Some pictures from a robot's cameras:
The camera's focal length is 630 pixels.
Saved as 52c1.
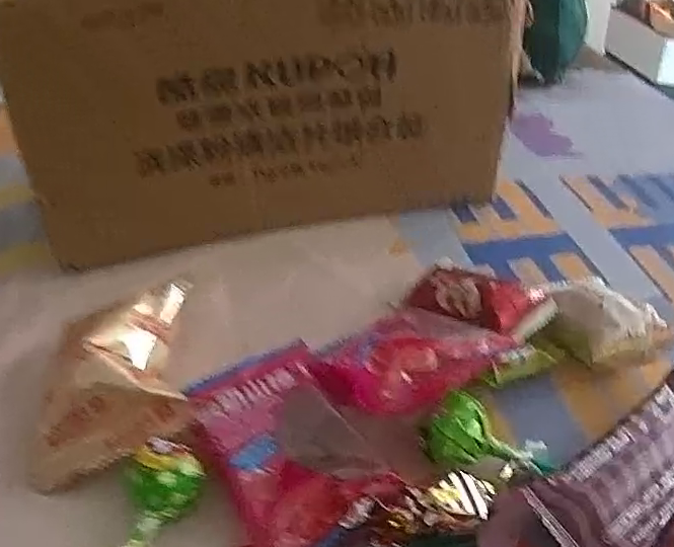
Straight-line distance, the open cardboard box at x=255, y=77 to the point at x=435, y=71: 7.8 cm.
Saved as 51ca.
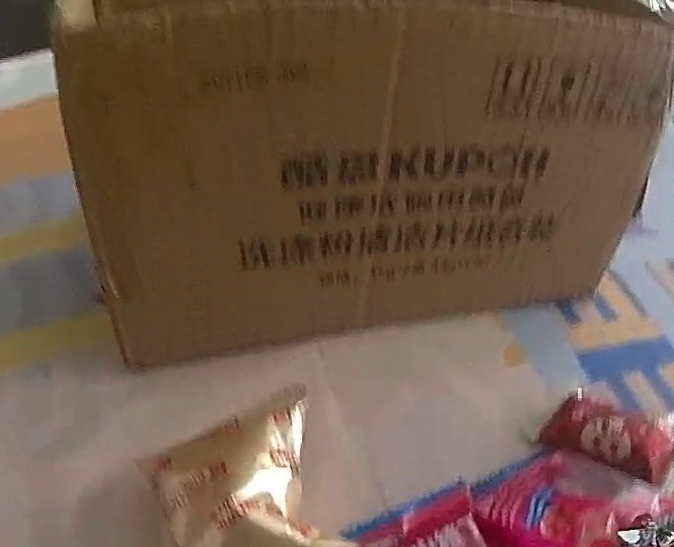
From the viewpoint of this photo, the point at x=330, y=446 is 22.5 cm away.
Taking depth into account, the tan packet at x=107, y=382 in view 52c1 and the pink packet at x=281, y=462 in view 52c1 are 6.4 cm apart.
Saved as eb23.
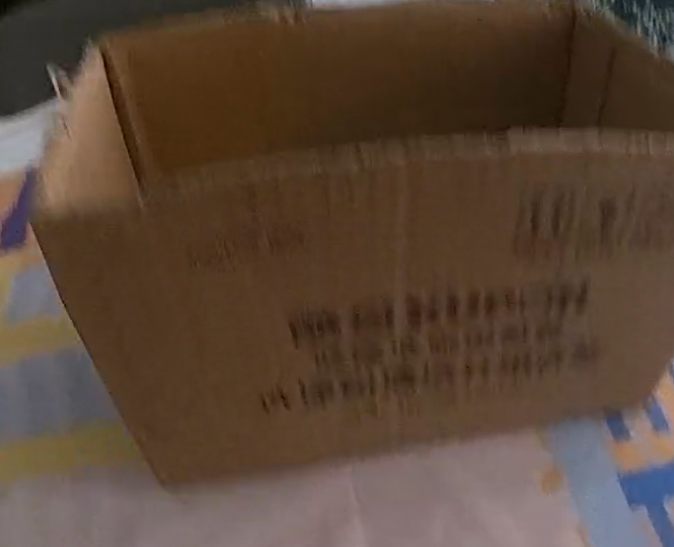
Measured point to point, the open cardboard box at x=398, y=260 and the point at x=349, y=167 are 3.6 cm apart.
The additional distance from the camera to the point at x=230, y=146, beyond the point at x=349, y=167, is 14.4 cm.
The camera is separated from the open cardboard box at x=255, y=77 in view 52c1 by 25.6 cm.
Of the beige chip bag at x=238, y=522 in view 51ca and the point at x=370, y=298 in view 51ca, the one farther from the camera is the point at x=370, y=298 in view 51ca.
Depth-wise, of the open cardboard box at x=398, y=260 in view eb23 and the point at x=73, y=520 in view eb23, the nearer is the open cardboard box at x=398, y=260 in view eb23.
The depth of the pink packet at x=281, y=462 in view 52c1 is 18.9 cm.
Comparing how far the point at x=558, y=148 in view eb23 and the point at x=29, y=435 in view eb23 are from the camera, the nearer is the point at x=558, y=148 in view eb23.
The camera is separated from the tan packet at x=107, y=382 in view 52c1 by 19.6 cm.
